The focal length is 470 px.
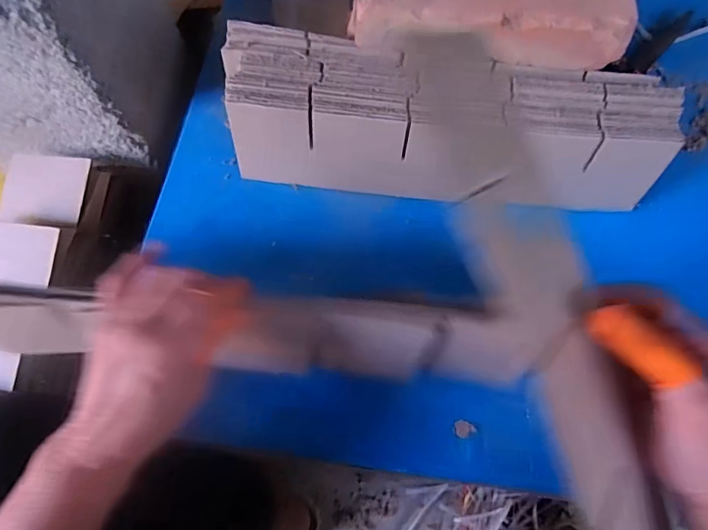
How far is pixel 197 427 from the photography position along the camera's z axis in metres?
0.42

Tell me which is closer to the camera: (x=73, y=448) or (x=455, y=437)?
(x=73, y=448)

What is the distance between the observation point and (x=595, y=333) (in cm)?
25.2

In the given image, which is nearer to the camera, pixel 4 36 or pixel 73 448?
pixel 73 448

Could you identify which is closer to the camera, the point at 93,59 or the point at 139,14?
the point at 93,59

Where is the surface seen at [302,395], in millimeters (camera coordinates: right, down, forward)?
(-44, 114, 413)

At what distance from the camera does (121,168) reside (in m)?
0.60

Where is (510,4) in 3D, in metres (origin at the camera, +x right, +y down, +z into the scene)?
(0.135, -0.224, 0.398)

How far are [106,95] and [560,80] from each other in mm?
445

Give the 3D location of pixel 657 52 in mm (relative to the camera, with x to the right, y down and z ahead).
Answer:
(375, -262, 569)

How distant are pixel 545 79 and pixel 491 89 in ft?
0.18

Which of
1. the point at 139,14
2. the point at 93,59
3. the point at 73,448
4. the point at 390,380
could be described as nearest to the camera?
the point at 73,448

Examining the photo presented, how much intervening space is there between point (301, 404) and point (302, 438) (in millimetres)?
31

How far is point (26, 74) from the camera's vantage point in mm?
443

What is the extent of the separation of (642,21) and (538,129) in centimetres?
30.3

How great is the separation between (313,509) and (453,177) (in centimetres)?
49.1

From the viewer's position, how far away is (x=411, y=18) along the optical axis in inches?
15.55

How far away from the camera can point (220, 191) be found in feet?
1.62

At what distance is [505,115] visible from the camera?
0.44 m

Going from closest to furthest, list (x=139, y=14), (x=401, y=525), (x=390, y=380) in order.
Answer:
(x=390, y=380), (x=139, y=14), (x=401, y=525)

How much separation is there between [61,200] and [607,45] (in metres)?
0.58

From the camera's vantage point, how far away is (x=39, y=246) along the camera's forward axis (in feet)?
1.76

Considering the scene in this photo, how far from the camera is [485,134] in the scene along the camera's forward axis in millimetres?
440
